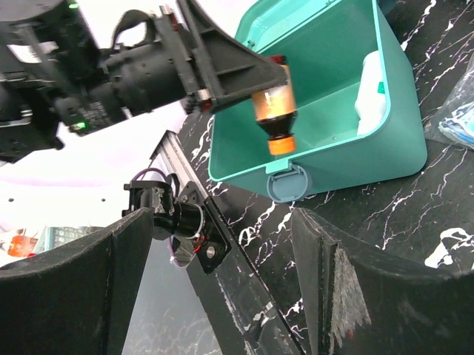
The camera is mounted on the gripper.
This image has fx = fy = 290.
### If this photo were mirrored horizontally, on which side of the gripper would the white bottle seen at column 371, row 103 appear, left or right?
Left.

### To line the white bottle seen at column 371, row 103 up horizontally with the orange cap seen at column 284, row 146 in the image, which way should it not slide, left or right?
Right.

